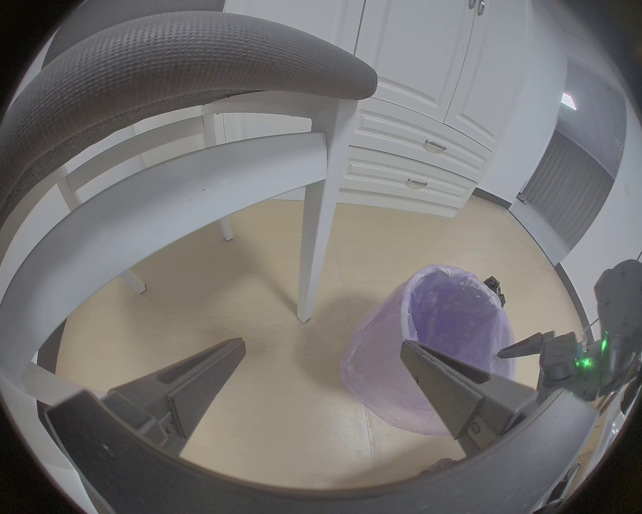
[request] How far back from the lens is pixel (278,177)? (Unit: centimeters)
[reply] 10.6 cm, roughly.
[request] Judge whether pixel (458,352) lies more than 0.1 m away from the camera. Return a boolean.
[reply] True
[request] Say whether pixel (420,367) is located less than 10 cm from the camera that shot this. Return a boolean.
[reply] True
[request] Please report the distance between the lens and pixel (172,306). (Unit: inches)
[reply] 14.3 in, roughly.
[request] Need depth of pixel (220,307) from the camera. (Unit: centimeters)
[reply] Somewhere near 39.1 cm.
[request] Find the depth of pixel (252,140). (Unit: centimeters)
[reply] Pixel (252,140) sits about 8.2 cm away.
